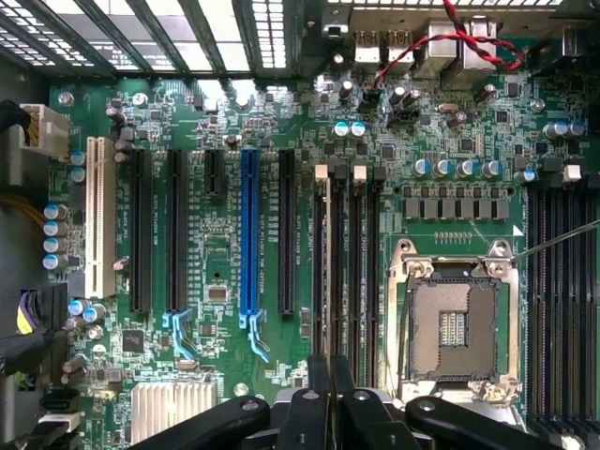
Prompt: Check: the ram at [326, 272] nearer than 10 cm to camera?
[A] No
[B] Yes
Response: [A] No

Prompt: Which of these two is further from the camera: the spot at [85, 46], the bare CPU socket at [452, 323]?
[A] the spot at [85, 46]
[B] the bare CPU socket at [452, 323]
Response: [B] the bare CPU socket at [452, 323]

Prompt: What's the range from the camera to the spot at [476, 152]?
[A] 37.0 cm
[B] 21.3 cm
Response: [B] 21.3 cm

Prompt: How far away from the viewer does the spot at [145, 140] sit?
[A] 39.2 cm
[B] 21.0 cm
Response: [B] 21.0 cm

